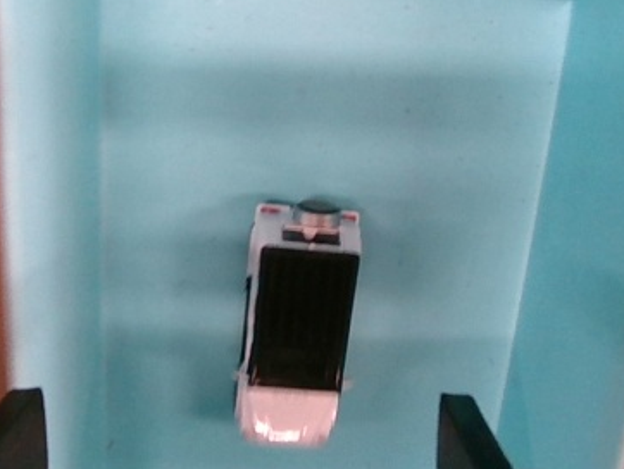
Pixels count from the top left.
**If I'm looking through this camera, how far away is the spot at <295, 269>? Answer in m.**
0.291

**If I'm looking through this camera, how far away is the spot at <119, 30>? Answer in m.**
0.295

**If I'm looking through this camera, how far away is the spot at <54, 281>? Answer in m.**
0.266

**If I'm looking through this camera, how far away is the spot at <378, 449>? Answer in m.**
0.389

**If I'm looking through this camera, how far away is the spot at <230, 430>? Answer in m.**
0.377

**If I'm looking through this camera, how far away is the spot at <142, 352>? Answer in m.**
0.356

